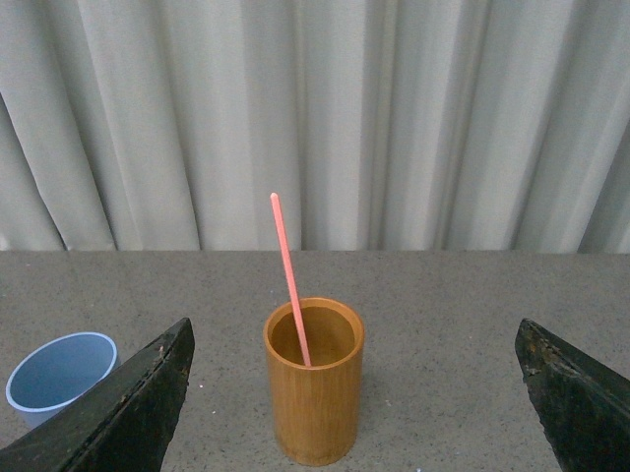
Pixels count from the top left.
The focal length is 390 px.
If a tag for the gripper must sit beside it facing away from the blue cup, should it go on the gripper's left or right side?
right
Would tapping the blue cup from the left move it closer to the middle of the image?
yes
